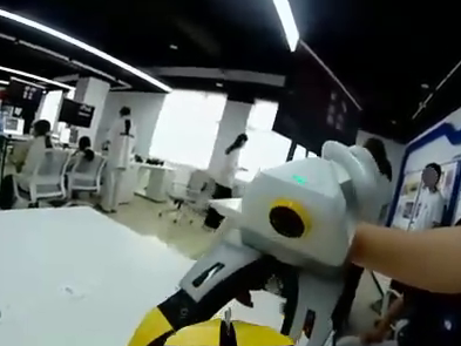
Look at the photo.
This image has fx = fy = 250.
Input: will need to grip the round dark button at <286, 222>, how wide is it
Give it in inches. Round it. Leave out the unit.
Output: 1
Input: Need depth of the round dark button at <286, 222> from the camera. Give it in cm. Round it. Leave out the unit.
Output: 14
